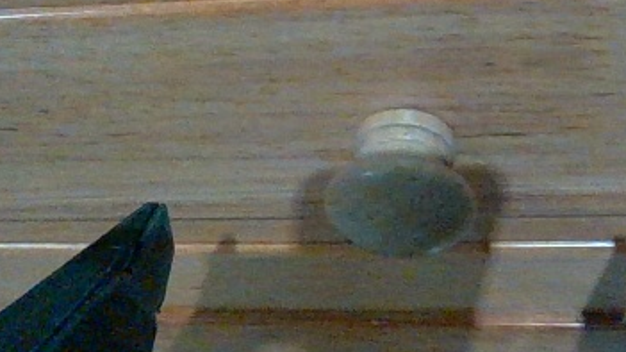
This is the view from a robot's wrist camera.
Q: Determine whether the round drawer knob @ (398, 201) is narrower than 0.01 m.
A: No.
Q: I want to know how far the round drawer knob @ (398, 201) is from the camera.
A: 112 mm.
